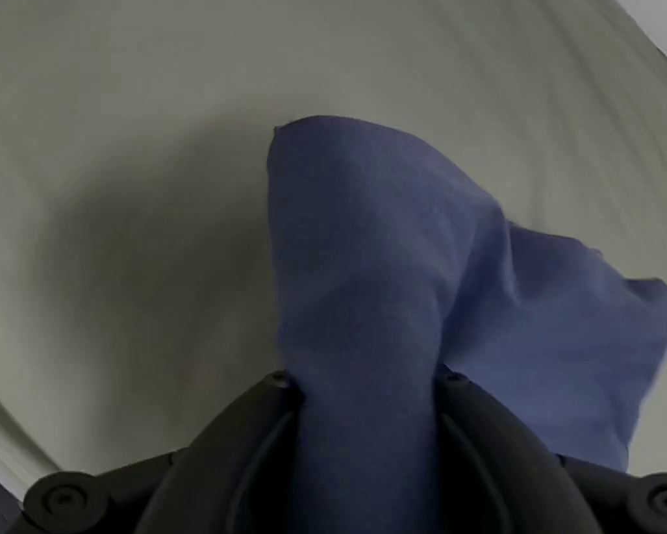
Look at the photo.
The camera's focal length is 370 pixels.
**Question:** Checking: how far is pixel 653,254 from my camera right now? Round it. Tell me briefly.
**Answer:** The distance between the lens and pixel 653,254 is 38 cm.

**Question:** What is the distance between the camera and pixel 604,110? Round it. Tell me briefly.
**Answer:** The camera is separated from pixel 604,110 by 36 cm.

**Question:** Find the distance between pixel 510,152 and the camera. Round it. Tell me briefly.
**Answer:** The distance between the lens and pixel 510,152 is 24 cm.

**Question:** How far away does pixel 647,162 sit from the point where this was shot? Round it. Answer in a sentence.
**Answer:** Seen from the camera, pixel 647,162 lies at a depth of 43 cm.

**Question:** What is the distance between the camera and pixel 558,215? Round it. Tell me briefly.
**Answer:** The z-distance from the camera to pixel 558,215 is 26 cm.

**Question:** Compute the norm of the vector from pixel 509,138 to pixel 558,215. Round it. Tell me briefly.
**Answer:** From pixel 509,138 to pixel 558,215 it is 8 cm.

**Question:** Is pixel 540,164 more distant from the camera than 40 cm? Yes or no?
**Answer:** No

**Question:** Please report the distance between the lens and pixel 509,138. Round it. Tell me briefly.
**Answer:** The camera depth at pixel 509,138 is 25 cm.

